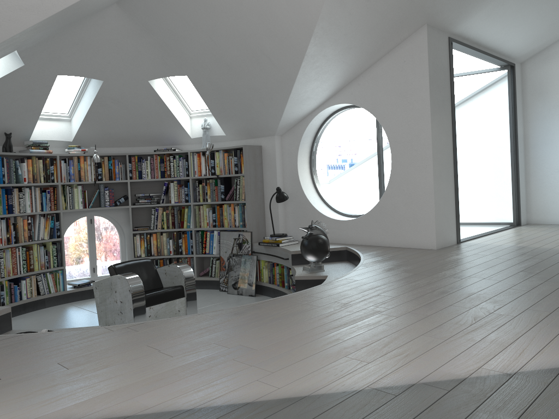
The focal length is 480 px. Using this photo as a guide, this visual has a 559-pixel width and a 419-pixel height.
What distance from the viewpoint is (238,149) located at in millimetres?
6837

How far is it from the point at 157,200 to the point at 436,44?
4377mm

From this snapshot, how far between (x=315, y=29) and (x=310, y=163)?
8.14ft

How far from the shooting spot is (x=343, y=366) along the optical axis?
2091 mm

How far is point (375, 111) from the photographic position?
226 inches

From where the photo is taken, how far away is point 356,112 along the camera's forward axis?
3631 centimetres

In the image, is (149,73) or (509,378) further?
(149,73)

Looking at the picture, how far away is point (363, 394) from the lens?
1.82 meters

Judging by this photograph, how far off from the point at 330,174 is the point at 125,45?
3128 centimetres

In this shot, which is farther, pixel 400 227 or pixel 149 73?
pixel 149 73

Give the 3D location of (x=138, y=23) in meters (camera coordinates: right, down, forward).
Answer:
(-1.60, -1.94, 5.47)

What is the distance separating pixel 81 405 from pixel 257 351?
32.1 inches

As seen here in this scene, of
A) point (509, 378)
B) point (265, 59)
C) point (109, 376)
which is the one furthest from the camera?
point (265, 59)

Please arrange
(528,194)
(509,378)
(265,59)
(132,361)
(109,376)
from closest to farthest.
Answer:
1. (509,378)
2. (109,376)
3. (132,361)
4. (265,59)
5. (528,194)

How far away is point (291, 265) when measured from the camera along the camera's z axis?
5.75 metres

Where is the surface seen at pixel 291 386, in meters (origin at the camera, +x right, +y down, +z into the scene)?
(0.05, 0.76, 1.92)

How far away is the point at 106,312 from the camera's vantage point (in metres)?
5.06

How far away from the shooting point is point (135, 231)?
23.4 feet

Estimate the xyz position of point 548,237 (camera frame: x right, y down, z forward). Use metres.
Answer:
(3.22, 0.51, 5.79)

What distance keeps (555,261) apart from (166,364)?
3611mm

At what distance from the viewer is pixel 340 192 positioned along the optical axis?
26.3 meters

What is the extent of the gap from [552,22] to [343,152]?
3016cm
